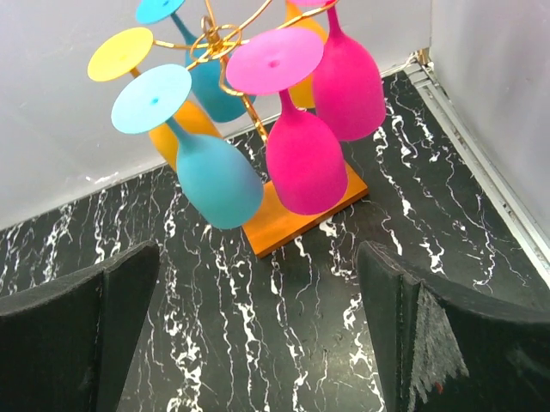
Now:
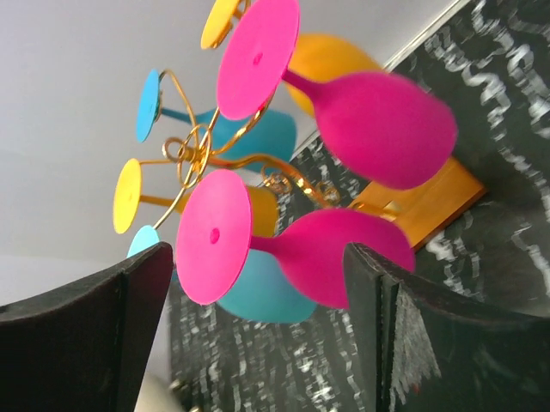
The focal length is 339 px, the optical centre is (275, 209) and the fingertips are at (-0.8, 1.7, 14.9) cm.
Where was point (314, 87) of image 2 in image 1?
[336, 28]
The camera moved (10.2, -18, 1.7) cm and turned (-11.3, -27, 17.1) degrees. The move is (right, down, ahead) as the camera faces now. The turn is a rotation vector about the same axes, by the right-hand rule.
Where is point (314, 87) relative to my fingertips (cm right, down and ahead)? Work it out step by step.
Same point in image 1: (336, 28)
Lens distortion: small
With the camera's turn undone = (336, 28) rotated by (11.3, 27, -17.1) degrees = (459, -164)
Shift in y = -164 - 87 = -251 px
Pixels from centre = -164 - 209 = -373 px
Depth = (focal length × move down - pixels from centre × move ahead) / shift = (339 × (-18) - (-373) × 1.7) / (-251) = (-6102 - (-634.1)) / (-251) = -5467.9 / (-251) = 21.8 cm
Right of the camera = (x - centre x) × depth / focal length = (314 - 275) × 21.8 / 339 = 2.5 cm
Down from the camera = (y - centre y) × depth / focal length = (87 - 209) × 21.8 / 339 = -7.8 cm
Offset = (right, down, depth) - fingertips = (2.5, -7.8, 21.8) - (-0.8, 1.7, 14.9) = (3.3, -9.5, 6.9) cm
Is that point where the fingertips would close? no
